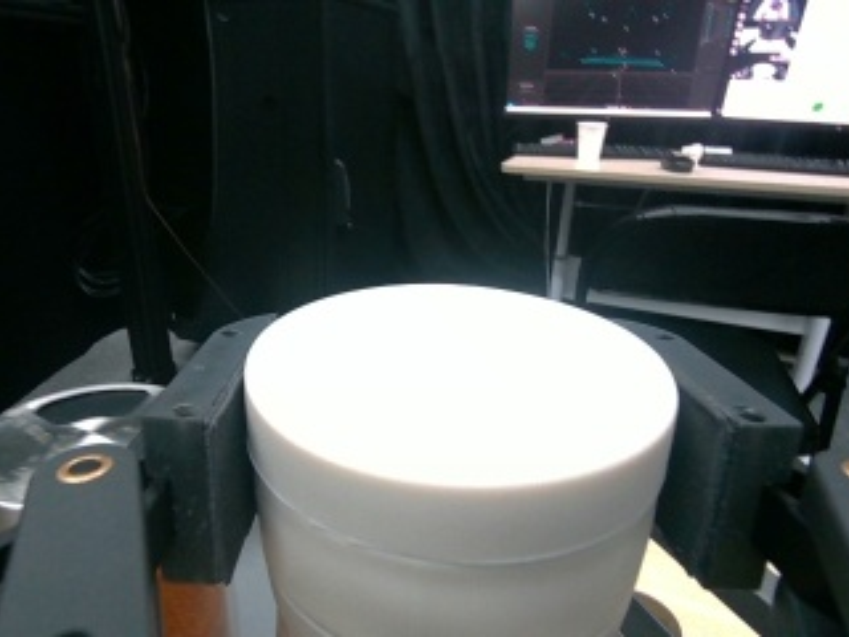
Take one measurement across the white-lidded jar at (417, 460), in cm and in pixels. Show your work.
Physical size ≈ 5.1 cm
Endpoints: (253, 460), (667, 460)
Size in pixels = 667 - 253 = 414 px
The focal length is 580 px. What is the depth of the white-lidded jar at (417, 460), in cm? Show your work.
Depth = focal length · physical size / size in pixels = 580 · 5.1 / 414 = 7.1 cm
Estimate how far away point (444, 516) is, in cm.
6.1
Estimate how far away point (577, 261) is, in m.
2.009
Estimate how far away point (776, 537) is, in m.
0.072
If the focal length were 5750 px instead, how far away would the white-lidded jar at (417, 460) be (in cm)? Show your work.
Depth = focal length · physical size / size in pixels = 5750 · 5.1 / 414 = 70.8 cm
